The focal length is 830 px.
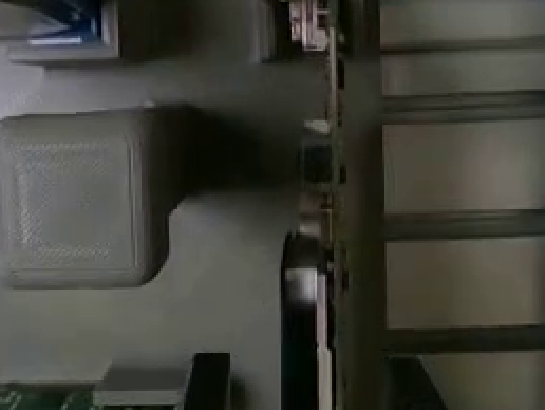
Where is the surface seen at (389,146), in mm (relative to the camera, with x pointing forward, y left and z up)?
(281, -39, 20)

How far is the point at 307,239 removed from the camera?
0.692ft

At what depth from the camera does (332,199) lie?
20.1cm

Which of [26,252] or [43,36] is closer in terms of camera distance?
[26,252]

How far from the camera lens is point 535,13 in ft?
0.903

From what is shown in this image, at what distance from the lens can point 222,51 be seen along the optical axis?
27.1cm

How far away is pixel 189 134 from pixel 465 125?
92 mm

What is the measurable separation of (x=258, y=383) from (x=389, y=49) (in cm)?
12.0

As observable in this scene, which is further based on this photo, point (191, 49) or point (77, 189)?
point (191, 49)

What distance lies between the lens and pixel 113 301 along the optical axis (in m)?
0.280

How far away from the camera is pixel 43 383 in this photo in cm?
28.3

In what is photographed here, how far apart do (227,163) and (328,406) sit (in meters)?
0.097

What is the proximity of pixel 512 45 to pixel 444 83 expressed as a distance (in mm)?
26

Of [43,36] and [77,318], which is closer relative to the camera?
[43,36]

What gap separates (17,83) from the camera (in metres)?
0.272

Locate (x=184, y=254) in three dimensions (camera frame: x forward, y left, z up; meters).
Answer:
(0.278, 0.029, -0.016)

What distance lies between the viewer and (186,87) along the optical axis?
0.272 meters

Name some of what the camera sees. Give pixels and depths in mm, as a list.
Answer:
- upright gpu [332,208]: 202 mm
